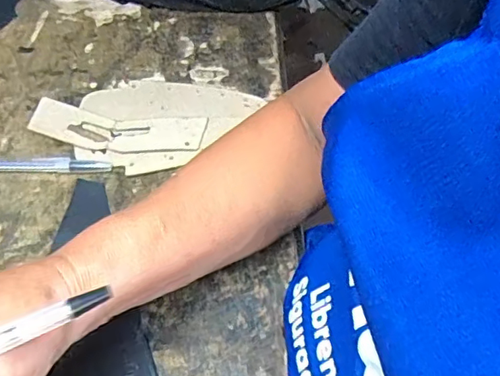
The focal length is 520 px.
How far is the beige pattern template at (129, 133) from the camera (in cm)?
43.4
